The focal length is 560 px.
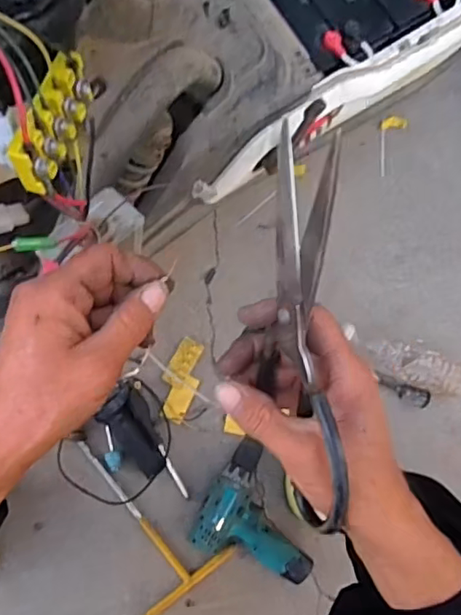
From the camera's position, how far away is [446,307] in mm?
999

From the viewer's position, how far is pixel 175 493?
0.824 meters

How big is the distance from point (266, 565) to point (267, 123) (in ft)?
1.981

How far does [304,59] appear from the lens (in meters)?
0.678

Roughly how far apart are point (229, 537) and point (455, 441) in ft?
1.399

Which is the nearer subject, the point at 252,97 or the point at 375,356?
the point at 252,97

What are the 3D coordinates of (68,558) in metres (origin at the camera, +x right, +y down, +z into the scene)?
(-0.239, 0.371, 0.776)

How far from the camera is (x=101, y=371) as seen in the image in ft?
0.948

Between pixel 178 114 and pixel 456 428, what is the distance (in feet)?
2.220

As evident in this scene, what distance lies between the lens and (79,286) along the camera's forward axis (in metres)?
0.300

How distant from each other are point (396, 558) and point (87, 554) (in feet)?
2.002

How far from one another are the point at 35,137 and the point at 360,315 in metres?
0.742

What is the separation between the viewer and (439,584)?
0.310 m

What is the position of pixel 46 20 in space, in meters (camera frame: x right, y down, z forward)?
(-0.102, -0.156, 0.328)

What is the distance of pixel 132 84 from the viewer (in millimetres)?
463

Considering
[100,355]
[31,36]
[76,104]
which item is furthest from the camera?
[76,104]

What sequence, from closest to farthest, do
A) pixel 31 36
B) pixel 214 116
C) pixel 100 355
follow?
1. pixel 100 355
2. pixel 31 36
3. pixel 214 116

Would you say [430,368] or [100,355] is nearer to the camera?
[100,355]

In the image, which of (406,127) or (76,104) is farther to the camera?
(406,127)

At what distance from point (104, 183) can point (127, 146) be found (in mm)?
36

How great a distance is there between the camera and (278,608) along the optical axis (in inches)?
32.50

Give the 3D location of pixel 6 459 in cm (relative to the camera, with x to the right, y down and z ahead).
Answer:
(-11.9, 8.0, 28.2)

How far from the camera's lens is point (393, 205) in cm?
101.8
